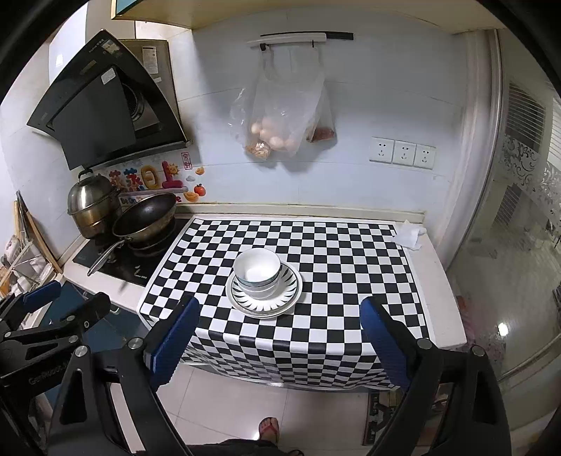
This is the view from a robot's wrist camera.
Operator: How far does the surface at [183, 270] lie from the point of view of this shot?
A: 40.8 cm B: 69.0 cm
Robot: B
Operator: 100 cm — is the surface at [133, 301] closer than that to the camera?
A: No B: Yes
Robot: B
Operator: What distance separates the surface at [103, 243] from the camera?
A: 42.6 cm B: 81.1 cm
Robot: B
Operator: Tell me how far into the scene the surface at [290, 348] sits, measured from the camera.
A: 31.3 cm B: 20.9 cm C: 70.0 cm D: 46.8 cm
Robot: D
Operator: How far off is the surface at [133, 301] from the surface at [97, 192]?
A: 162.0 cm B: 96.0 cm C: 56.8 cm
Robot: C
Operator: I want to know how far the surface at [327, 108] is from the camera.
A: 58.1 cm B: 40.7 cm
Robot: A
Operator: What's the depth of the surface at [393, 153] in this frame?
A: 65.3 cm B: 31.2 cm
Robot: A
